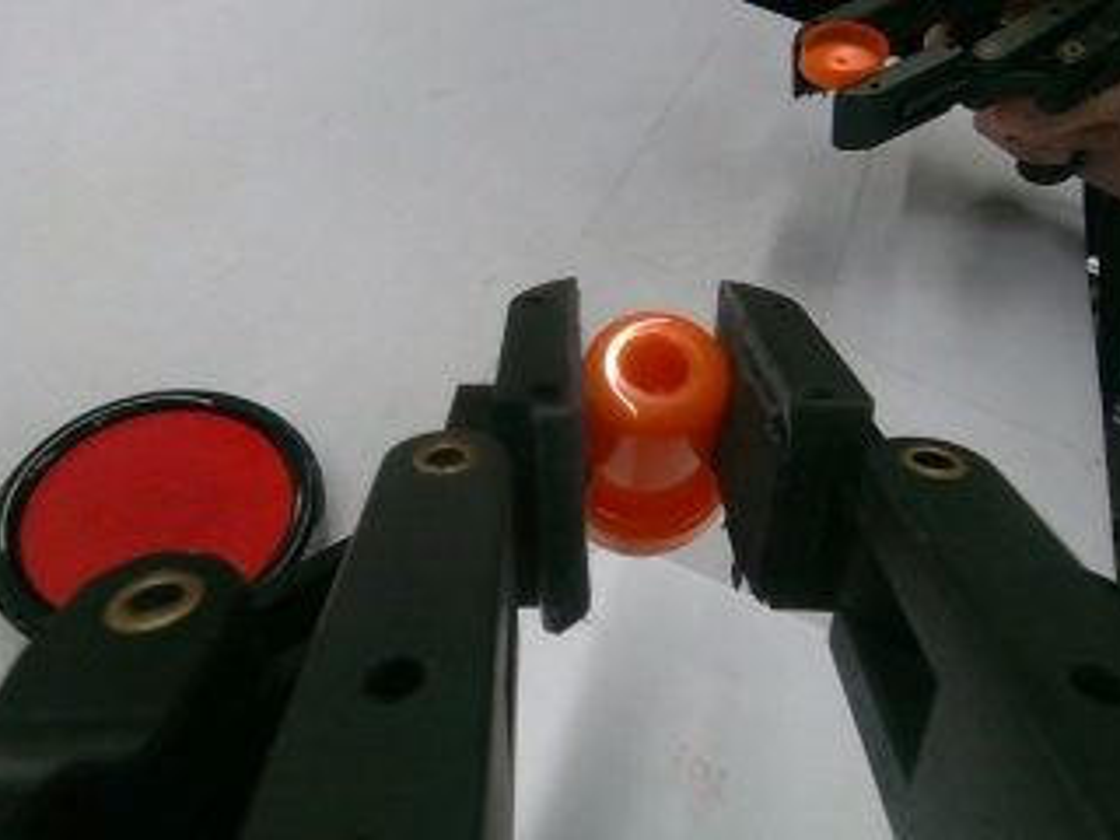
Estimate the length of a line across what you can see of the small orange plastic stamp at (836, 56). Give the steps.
Physical span ≈ 2.8 cm
Opposite edges: (799, 56), (887, 56)
Apparent span = 887 − 799 = 88 px
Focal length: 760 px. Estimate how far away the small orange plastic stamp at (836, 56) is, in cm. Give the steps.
Distance from the camera = focal length × physical span / apparent span = 760 × 2.8 / 88 = 24.2 cm
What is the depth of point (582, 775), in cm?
16.6
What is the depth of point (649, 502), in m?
0.099
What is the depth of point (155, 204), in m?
0.241
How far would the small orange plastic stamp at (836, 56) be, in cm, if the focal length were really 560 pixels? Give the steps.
Distance from the camera = focal length × physical span / apparent span = 560 × 2.8 / 88 = 17.8 cm
